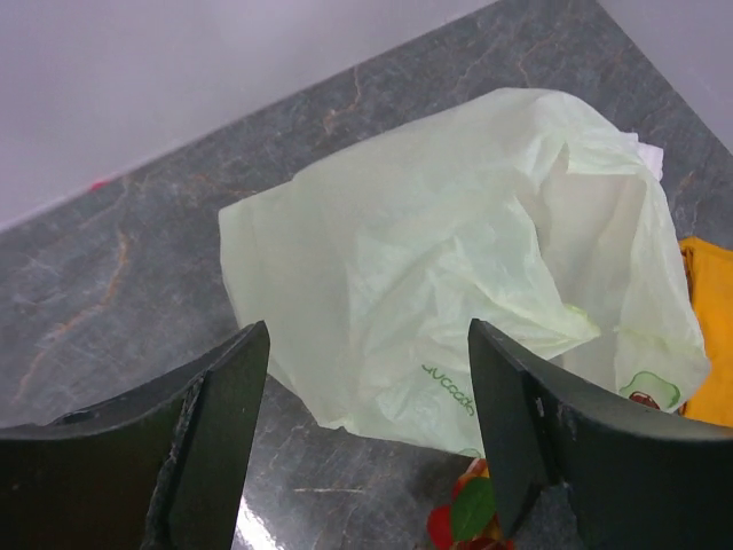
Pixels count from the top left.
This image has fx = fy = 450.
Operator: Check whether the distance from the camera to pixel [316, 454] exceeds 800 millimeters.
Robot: No
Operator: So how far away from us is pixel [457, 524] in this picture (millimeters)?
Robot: It's 359 millimeters away.
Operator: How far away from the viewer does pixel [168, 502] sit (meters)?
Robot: Pixel [168, 502] sits about 0.077 meters away.
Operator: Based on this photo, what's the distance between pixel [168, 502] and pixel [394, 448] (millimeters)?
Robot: Close to 401 millimeters.
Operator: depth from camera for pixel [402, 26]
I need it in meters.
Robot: About 0.572 meters from the camera.
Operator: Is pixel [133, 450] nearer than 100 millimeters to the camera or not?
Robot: Yes
